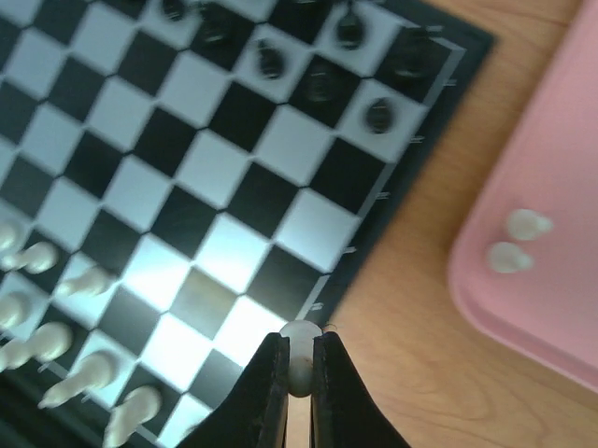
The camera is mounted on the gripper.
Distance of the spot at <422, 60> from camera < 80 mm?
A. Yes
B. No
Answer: B
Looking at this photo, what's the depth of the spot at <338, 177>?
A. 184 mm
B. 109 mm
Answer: A
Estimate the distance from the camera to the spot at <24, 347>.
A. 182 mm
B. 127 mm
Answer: A
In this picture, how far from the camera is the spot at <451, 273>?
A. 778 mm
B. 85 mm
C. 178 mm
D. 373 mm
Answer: C
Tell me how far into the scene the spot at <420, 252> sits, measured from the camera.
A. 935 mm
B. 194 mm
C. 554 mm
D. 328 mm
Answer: B
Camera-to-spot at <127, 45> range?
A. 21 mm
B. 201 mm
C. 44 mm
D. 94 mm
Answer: B
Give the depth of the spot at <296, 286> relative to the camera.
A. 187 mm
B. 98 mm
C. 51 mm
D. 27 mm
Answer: A
